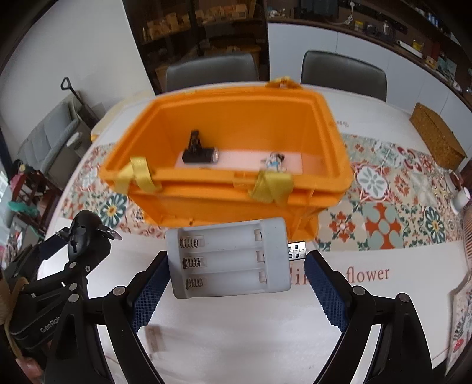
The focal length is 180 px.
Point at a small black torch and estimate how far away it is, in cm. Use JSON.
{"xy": [201, 154], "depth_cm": 33.1}
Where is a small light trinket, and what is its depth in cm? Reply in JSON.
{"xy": [274, 161], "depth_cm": 30.0}
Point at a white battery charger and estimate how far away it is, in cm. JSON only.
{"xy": [230, 260], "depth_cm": 10.8}
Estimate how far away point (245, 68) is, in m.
0.538
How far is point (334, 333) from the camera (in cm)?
18.4
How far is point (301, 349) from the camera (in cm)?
18.0
